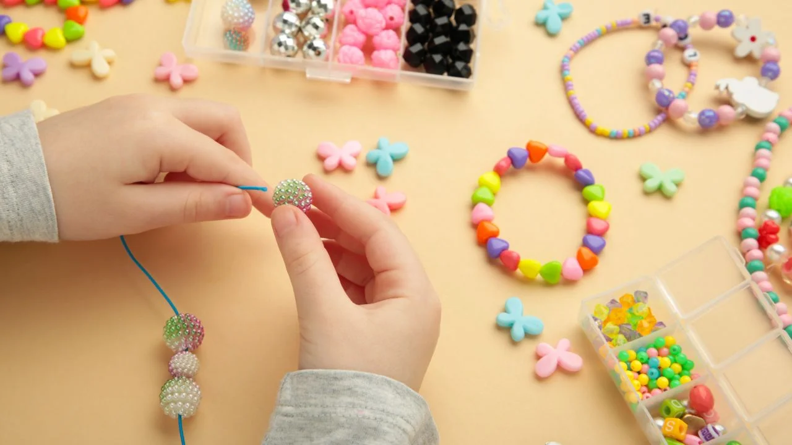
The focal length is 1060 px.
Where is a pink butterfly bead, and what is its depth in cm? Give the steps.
Position in the image: (557, 358)
Endpoints: (536, 362), (581, 358)
Span in the image = sqrt((581 - 536)^2 + (362 - 358)^2) = 45 px
True span: about 2.0 cm
Distance from the camera = focal length * true span / span in the image = 1060 * 2.0 / 45 = 47.1 cm
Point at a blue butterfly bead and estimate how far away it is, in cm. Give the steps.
Position in the image: (519, 321)
Endpoints: (506, 311), (539, 334)
Span in the image = sqrt((539 - 506)^2 + (334 - 311)^2) = 40 px
True span: about 1.8 cm
Distance from the camera = focal length * true span / span in the image = 1060 * 1.8 / 40 = 47.7 cm
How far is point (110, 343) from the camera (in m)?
0.464
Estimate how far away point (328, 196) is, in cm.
44.7
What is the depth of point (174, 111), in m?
0.459
